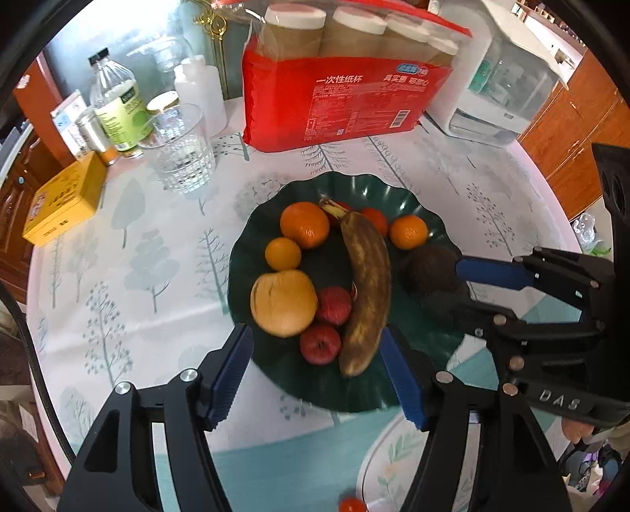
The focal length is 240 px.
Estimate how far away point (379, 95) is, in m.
0.238
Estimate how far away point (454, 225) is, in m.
0.284
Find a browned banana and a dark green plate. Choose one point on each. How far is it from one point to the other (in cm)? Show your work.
Browned banana: at (368, 288), depth ≈ 19.9 cm
Dark green plate: at (276, 357), depth ≈ 19.2 cm
Offset across the image ≈ 9.7 cm
Depth offset = 19.9 − 19.2 = 0.7 cm
Straight-line distance = √(offset across the image² + depth offset²) = √(9.7² + 0.7²) = 9.7 cm
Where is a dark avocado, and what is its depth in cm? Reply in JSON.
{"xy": [429, 268], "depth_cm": 19.4}
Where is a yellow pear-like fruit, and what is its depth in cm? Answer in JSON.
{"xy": [284, 301], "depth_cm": 17.6}
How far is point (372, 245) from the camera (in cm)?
20.5
